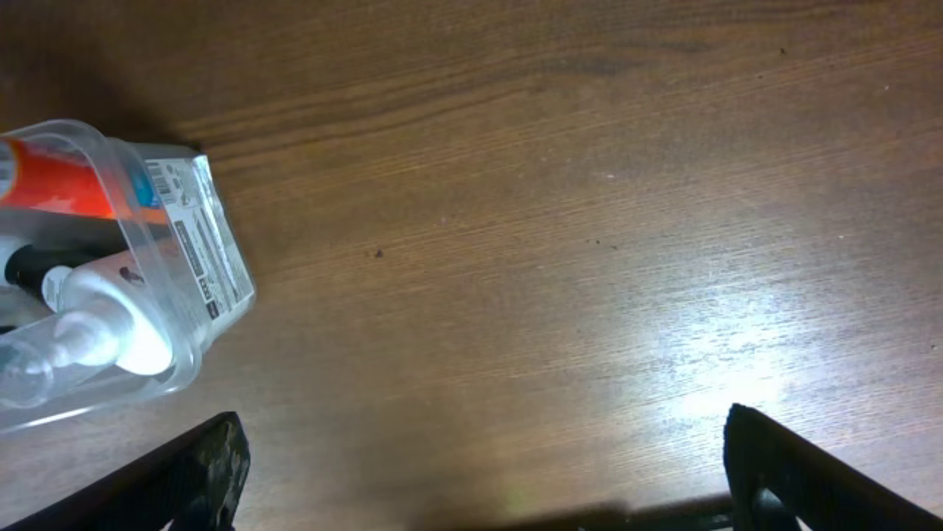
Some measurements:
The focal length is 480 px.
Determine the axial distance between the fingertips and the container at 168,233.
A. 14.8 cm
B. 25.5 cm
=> A
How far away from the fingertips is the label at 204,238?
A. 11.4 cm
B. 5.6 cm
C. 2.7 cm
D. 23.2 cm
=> D
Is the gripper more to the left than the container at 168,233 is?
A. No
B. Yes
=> A
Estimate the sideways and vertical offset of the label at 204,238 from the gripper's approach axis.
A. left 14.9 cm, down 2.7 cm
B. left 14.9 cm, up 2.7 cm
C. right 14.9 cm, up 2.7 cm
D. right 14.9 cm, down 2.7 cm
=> A
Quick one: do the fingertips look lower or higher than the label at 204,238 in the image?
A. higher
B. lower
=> B
